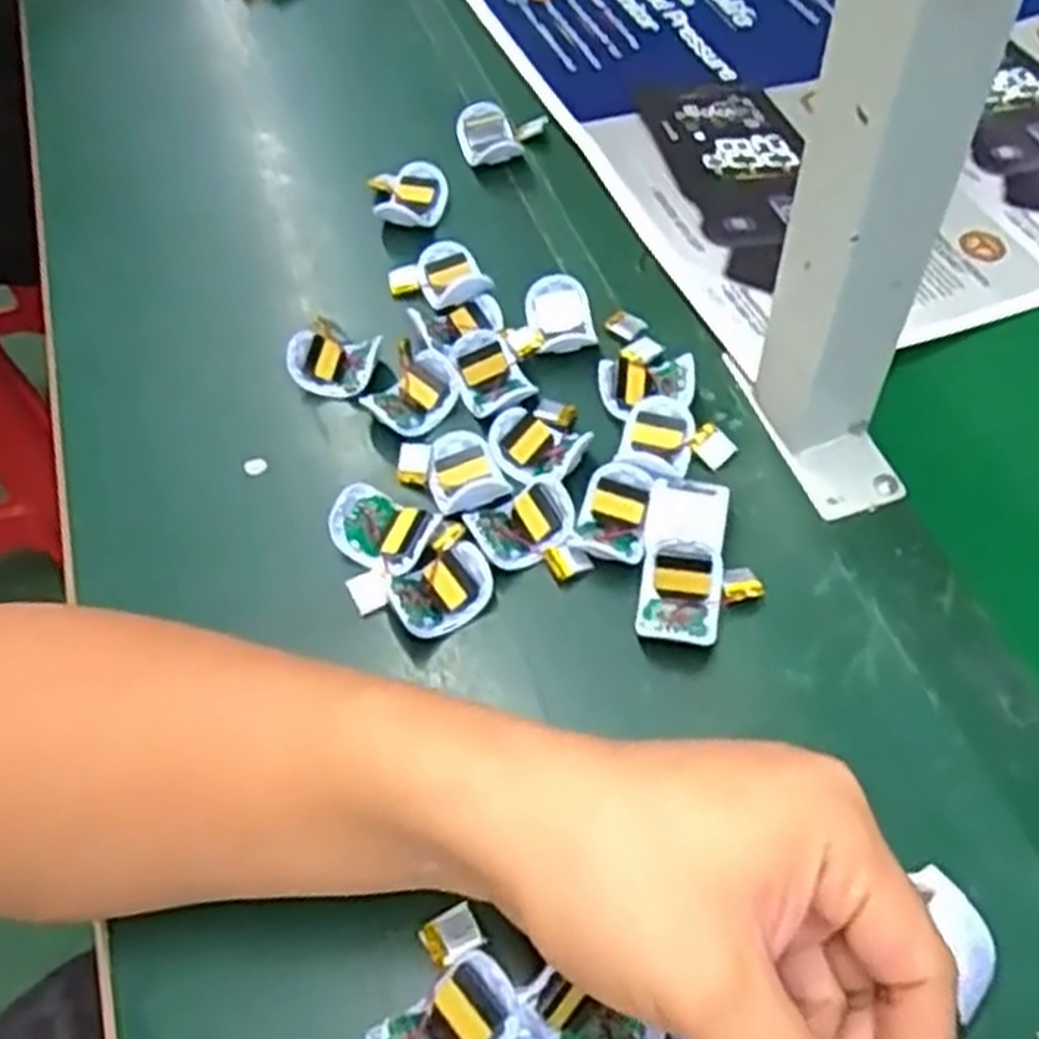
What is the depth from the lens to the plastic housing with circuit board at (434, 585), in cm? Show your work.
Edge pixels: (398, 620), (490, 567)
Physical size parallel to the image plane ≈ 4.2 cm
Size in the image = √((490 − 398)² + (620 − 567)²) = 106 px
Focal length ≈ 1040 px
Distance from the camera = focal length × physical size ÷ size in the image = 1040 × 4.2 ÷ 106 = 41.2 cm
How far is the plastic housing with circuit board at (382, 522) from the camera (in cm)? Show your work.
Edge pixels: (331, 508), (426, 549)
Physical size parallel to the image plane ≈ 4.2 cm
Size in the image = √((426 − 331)² + (549 − 508)²) = 103 px
Distance from the camera = focal length × physical size ÷ size in the image = 1040 × 4.2 ÷ 103 = 42.4 cm
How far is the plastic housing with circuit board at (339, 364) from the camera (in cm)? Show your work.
Edge pixels: (286, 347), (373, 375)
Physical size parallel to the image plane ≈ 4.3 cm
Size in the image = √((373 − 286)² + (375 − 347)²) = 91 px
Distance from the camera = focal length × physical size ÷ size in the image = 1040 × 4.3 ÷ 91 = 49.1 cm
